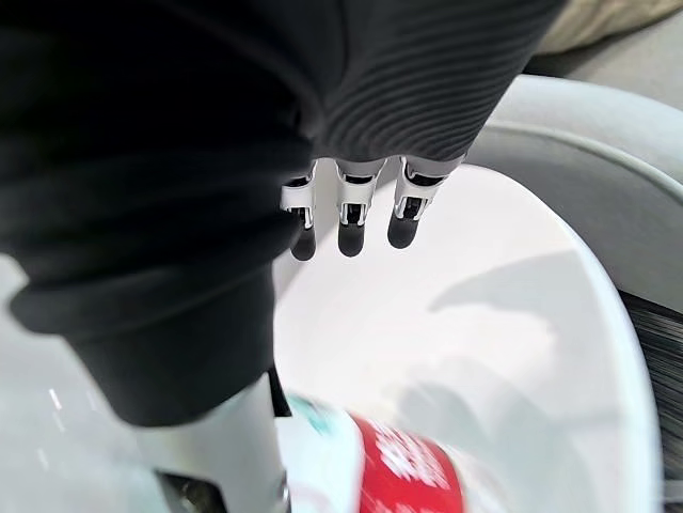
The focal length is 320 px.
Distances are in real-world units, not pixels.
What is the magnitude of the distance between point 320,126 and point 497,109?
0.30 meters

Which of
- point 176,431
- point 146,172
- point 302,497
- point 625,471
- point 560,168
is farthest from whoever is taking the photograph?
point 560,168

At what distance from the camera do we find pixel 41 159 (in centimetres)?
4.0

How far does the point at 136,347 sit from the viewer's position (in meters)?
0.05

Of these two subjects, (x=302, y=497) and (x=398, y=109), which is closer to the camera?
(x=398, y=109)

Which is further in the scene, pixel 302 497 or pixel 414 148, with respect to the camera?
pixel 302 497

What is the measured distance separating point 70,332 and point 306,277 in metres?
0.40

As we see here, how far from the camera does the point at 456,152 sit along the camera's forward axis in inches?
3.23

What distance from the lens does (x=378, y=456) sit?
0.14m

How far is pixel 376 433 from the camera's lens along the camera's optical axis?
0.15 meters

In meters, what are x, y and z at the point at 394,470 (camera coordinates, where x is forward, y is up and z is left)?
(0.141, -0.088, -0.027)

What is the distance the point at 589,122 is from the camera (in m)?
0.24

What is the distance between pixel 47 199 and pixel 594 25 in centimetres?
56.1

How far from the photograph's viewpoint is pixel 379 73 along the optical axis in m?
0.06

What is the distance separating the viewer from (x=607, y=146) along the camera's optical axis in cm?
23.5

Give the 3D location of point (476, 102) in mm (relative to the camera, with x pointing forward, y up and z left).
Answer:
(64, 33, -29)

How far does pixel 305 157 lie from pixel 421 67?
0.081 feet

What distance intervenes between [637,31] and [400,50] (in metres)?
0.54

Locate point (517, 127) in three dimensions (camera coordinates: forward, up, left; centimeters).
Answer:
(27.9, 12.2, -16.0)

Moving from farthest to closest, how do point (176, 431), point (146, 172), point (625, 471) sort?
point (625, 471), point (176, 431), point (146, 172)

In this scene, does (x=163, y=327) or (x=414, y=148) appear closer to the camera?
(x=163, y=327)

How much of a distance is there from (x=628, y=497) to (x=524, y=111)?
0.28 metres

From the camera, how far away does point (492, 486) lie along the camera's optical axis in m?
0.18
